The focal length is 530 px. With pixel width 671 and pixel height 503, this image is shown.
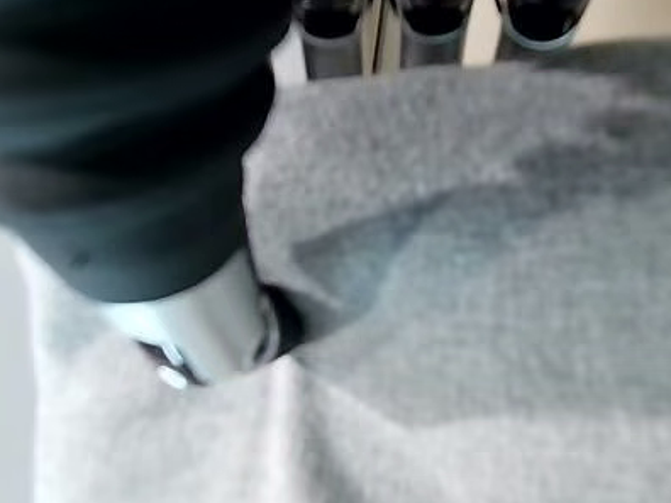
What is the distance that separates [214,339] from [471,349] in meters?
0.046

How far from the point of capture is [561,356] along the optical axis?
0.307ft

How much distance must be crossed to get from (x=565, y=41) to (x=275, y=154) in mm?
65

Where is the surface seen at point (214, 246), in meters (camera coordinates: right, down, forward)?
(-0.016, -0.001, 0.076)

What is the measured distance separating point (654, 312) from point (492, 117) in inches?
1.83

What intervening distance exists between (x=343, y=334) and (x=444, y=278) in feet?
0.079

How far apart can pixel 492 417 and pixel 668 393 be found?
0.100 ft

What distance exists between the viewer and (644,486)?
0.286ft

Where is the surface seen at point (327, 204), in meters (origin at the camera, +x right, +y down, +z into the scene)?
(-0.001, -0.010, 0.112)

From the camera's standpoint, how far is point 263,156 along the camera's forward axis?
11.3cm

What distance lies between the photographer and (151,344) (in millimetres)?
87

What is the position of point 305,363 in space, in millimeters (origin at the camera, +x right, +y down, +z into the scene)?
(-6, 23, 113)

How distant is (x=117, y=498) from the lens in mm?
119

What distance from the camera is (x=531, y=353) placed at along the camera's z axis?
0.095m

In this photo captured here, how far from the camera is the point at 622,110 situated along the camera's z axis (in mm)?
95

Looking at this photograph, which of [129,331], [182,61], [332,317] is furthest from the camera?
[332,317]

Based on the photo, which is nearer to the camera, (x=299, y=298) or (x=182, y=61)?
(x=182, y=61)

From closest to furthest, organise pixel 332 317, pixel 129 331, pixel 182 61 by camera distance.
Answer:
pixel 182 61, pixel 129 331, pixel 332 317

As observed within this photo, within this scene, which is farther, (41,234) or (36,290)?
(36,290)

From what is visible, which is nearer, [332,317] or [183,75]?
[183,75]

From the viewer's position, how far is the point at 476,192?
10.2cm

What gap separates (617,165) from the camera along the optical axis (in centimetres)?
9.5

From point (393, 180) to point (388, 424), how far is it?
48 mm
